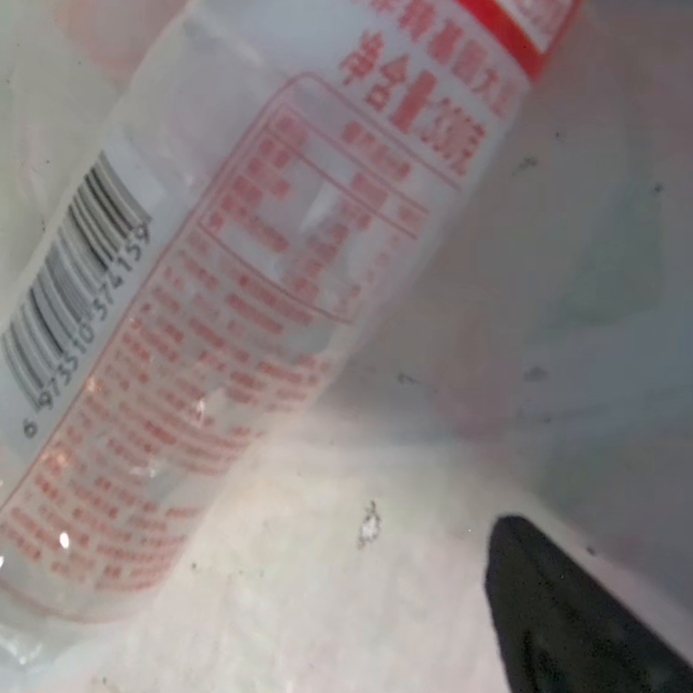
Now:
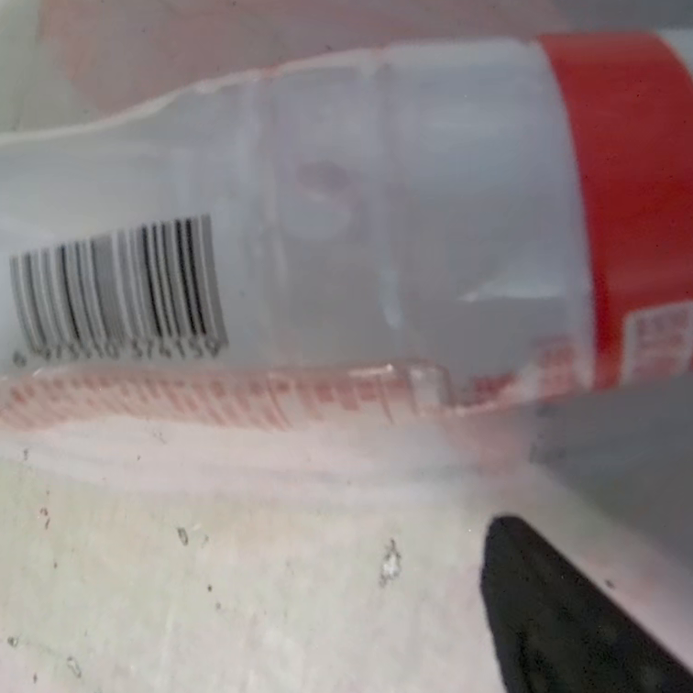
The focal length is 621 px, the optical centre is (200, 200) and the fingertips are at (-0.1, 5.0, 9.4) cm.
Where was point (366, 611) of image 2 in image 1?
[342, 573]
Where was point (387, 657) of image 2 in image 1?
[362, 620]
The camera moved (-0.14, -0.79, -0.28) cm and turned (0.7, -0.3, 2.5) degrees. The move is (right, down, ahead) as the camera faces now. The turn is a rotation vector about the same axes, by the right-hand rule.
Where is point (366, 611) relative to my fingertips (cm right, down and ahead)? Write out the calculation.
Same point in image 1: (342, 573)
Lens distortion: small, but non-square pixels can throw off triangulation
Depth by eye ≈ 12.4 cm
Right of the camera ≈ 3.3 cm
Down from the camera ≈ 7.7 cm
From the fingertips = (right, down, depth) - fingertips = (3.3, 7.7, 12.4) - (-0.1, 5.0, 9.4) = (3.4, 2.7, 3.0) cm
Between the fingers? no
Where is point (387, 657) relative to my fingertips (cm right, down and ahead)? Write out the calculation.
Same point in image 1: (362, 620)
Lens distortion: small
Corrected for the turn = (362, 620) rotated by (-0.7, 0.3, -2.5) degrees = (385, 624)
Disparity in y = 624 - 657 = -33 px
Pixels from centre = 624 - 200 = 424 px
Depth = (focal length · move down - pixels from centre · move ahead) / disparity = (621 · (-0.79) - 424 · (-0.28)) / (-33) = (-490.59 - (-118.72)) / (-33) = -371.87 / (-33) = 11.3 cm
Right of the camera ≈ 3.4 cm
Down from the camera ≈ 7.8 cm
From the fingertips = (right, down, depth) - fingertips = (3.4, 7.8, 11.3) - (-0.1, 5.0, 9.4) = (3.5, 2.8, 1.9) cm
Between the fingers? no
